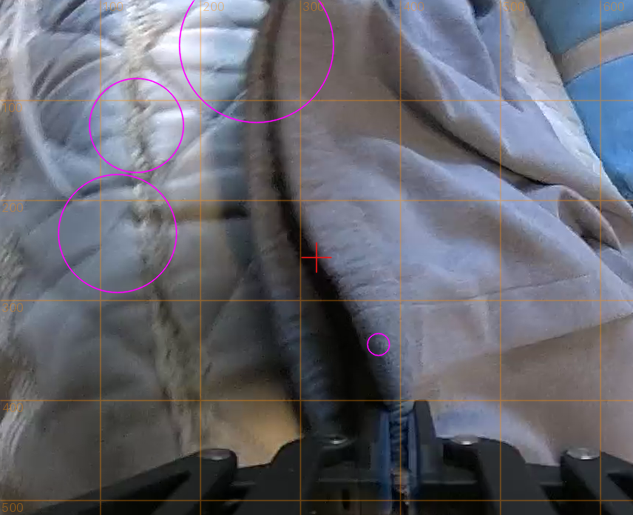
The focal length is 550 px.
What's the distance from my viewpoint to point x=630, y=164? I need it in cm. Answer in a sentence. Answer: Point x=630, y=164 sits about 55.8 centimeters away.
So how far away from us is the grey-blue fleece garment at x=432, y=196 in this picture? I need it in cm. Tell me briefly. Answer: About 21.7 centimeters.
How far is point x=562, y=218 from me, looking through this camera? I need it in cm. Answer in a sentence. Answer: That's 29.9 centimeters.
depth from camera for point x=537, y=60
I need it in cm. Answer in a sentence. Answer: I'd say 59.6 centimeters.
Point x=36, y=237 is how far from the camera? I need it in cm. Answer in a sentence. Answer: That's 18.2 centimeters.
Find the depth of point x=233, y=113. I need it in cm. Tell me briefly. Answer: 20.9 centimeters, roughly.
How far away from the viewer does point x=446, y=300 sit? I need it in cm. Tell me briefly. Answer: Roughly 19.2 centimeters.
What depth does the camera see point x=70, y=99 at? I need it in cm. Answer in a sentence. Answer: I'd estimate 19.6 centimeters.
